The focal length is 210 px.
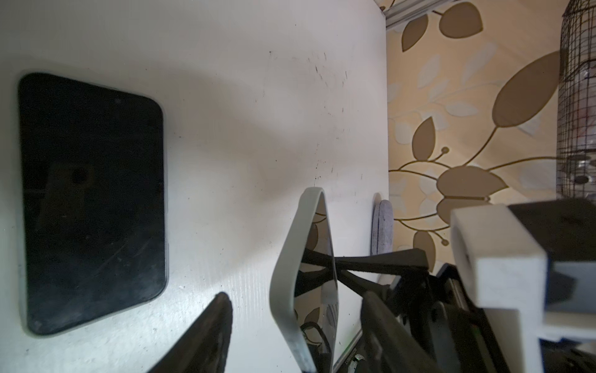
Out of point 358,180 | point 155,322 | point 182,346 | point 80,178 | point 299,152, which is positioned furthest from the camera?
point 358,180

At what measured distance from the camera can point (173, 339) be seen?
18.2 cm

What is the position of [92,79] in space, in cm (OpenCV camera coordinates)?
(-14.1, -6.9, 14.3)

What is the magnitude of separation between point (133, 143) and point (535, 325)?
0.775 ft

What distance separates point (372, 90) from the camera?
0.491m

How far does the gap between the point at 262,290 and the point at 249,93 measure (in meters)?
0.218

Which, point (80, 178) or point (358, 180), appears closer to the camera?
point (80, 178)

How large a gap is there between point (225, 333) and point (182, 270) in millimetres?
119

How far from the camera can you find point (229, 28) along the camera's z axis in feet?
0.715

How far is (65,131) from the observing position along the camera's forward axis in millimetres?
127

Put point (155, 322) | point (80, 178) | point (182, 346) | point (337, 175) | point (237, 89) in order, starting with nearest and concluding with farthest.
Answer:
point (182, 346)
point (80, 178)
point (155, 322)
point (237, 89)
point (337, 175)

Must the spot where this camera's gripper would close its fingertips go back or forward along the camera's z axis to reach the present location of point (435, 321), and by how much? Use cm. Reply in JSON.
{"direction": "forward", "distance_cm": 3.9}

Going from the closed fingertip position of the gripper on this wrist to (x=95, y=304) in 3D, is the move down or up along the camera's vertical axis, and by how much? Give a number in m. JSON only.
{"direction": "down", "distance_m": 0.023}

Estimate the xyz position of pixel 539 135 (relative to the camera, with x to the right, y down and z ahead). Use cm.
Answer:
(51.3, -10.1, 43.8)

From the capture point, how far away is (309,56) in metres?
0.317

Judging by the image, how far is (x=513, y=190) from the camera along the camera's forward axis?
471 mm

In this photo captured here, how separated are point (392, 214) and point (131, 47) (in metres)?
0.530

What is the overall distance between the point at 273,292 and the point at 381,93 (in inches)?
22.53

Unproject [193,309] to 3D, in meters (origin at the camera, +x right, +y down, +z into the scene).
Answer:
(-0.098, 0.108, 0.194)

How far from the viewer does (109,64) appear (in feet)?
0.489

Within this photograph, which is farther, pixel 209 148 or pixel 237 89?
pixel 237 89

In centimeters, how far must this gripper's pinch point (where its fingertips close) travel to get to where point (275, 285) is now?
1.8

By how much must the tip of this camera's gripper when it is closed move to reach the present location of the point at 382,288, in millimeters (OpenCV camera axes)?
(79, 36, 96)

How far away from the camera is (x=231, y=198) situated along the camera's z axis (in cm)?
22.1

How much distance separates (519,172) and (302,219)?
608mm

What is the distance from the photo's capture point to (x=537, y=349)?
0.085 meters
